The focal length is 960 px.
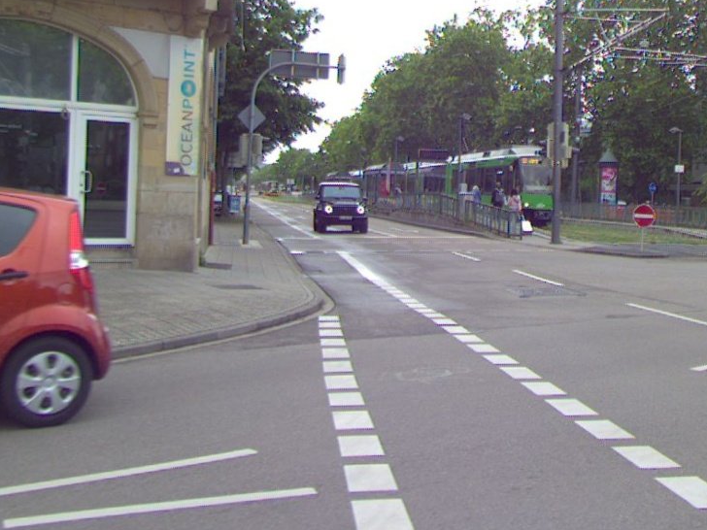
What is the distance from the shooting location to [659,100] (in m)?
70.9

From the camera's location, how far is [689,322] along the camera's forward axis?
35.8 ft

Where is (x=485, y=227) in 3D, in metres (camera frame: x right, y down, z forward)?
(4.75, -1.29, 33.80)

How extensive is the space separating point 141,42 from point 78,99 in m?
1.34

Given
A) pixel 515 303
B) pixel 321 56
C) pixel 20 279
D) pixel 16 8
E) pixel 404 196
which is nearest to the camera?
pixel 20 279

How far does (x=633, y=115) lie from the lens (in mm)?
69274

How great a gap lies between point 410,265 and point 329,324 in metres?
8.67

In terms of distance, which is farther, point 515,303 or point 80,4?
point 80,4

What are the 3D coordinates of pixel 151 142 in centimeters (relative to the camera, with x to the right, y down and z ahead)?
(-326, -193, 1585)

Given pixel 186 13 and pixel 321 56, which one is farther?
pixel 321 56

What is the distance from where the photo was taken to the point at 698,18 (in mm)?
72209

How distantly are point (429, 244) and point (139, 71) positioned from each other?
36.7ft

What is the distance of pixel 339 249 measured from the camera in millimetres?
23008

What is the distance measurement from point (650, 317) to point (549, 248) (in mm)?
12566

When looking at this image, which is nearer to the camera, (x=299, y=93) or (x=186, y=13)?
(x=186, y=13)

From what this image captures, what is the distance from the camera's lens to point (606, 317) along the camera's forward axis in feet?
36.8

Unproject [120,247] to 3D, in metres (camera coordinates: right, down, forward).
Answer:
(-1.61, -0.13, 6.88)

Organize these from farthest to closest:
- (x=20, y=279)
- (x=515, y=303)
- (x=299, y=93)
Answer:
(x=299, y=93) > (x=515, y=303) > (x=20, y=279)

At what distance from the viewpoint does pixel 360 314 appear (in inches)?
448

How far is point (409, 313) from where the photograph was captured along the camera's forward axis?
11.6 metres

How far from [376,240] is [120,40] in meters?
12.2

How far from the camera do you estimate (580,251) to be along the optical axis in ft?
73.5

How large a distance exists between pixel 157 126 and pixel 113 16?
5.90ft
